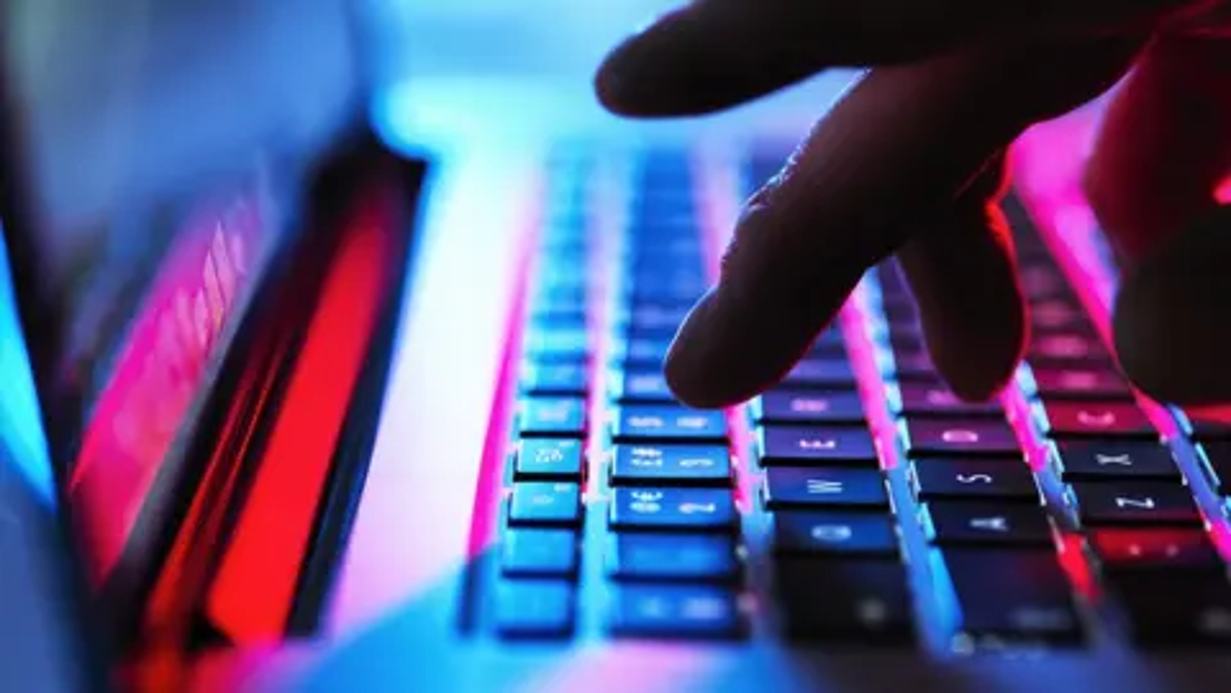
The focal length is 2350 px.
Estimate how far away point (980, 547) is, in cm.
26.2
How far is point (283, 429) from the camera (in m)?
0.288
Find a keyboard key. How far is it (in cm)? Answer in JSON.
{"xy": [1114, 460], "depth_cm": 28.0}
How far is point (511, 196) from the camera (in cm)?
37.0
